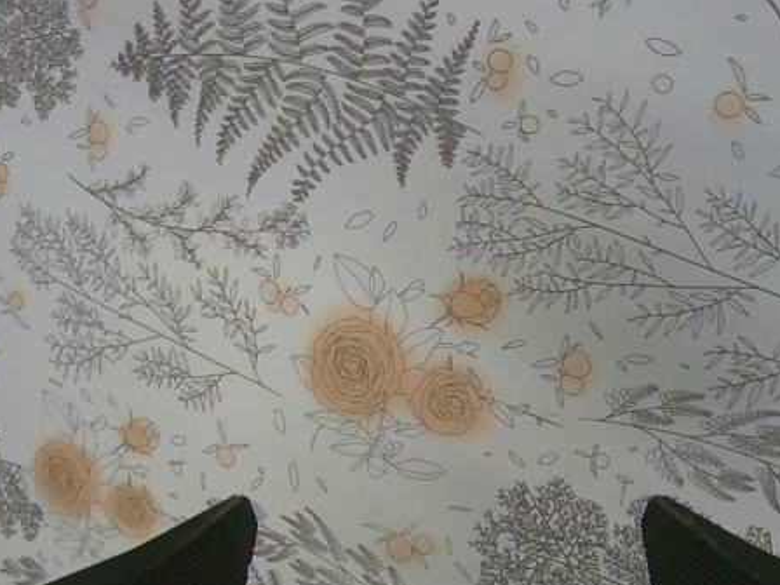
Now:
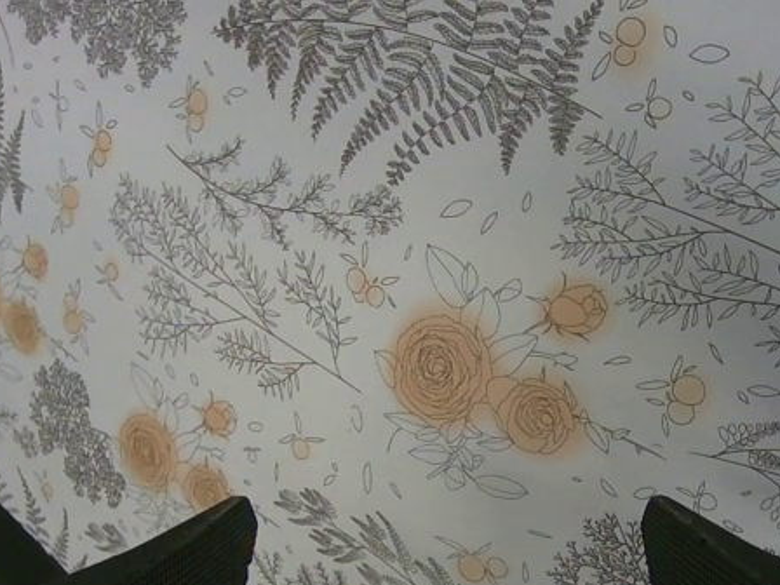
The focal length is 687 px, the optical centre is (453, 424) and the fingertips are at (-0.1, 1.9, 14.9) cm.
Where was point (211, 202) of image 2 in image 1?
[119, 227]
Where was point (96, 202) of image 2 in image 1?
out of view
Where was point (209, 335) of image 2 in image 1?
[125, 355]
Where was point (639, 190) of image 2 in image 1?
[519, 195]
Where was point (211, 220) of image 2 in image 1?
[120, 244]
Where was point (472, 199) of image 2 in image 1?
[373, 210]
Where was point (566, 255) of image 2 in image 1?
[461, 255]
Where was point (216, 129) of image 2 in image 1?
[120, 157]
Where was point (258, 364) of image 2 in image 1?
[177, 379]
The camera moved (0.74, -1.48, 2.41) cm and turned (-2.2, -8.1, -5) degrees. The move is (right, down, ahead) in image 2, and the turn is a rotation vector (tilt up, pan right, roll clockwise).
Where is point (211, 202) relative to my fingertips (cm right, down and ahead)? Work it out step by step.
In image 1: (119, 227)
Lens distortion: small
With the camera's turn undone = (119, 227) rotated by (2.2, 8.1, 5) degrees = (247, 186)
Shift in x = 247 - 211 = 36 px
Pixels from centre = 247 - 453 = -206 px
Depth = (focal length × move right - pixels from centre × move ahead) / shift = (687 × 0.74 - (-206) × 2.41) / 36 = (508.38 - (-496.46)) / 36 = 1004.84 / 36 = 27.9 cm
Right of the camera = (x - centre x) × depth / focal length = (211 - 453) × 27.9 / 687 = -9.8 cm
Down from the camera = (y - centre y) × depth / focal length = (202 - 424) × 27.9 / 687 = -9.0 cm
From the fingertips = (right, down, depth) - fingertips = (-9.8, -9.0, 27.9) - (-0.1, 1.9, 14.9) = (-9.7, -10.9, 13.0) cm
Is that point where the fingertips would close? no
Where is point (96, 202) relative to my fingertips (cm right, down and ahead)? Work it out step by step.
In image 1: out of view, so can't triangulate
Depth by eye ≈ 31.9 cm
Right of the camera ≈ -16.8 cm
Down from the camera ≈ -10.4 cm
From the fingertips = (right, down, depth) - fingertips = (-16.8, -10.4, 31.9) - (-0.1, 1.9, 14.9) = (-16.7, -12.3, 17.0) cm
Is that point where the fingertips would close? no
